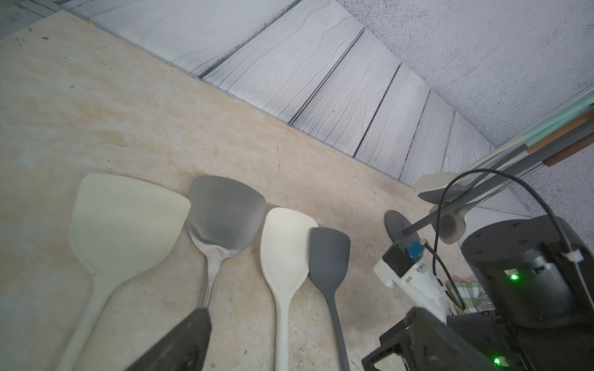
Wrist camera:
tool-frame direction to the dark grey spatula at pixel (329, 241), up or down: down
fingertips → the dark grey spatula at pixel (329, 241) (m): 0.263
